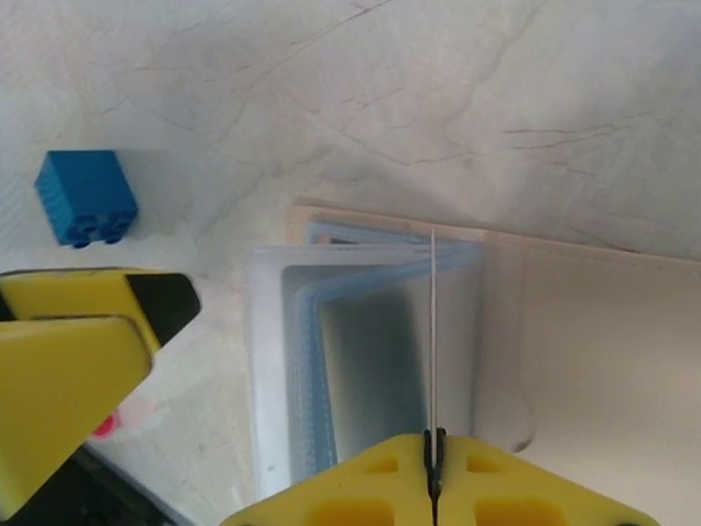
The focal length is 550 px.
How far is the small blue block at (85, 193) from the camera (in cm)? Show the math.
Real size ≈ 4.8 cm
Opposite edges: (68, 151), (104, 240)
Apparent size = √((104 − 68)² + (240 − 151)²) = 96 px
Depth = focal length × real size ÷ apparent size = 550 × 4.8 ÷ 96 = 27.5 cm
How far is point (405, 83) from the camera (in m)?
0.170
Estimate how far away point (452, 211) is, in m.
0.167
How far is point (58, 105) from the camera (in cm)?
33.0
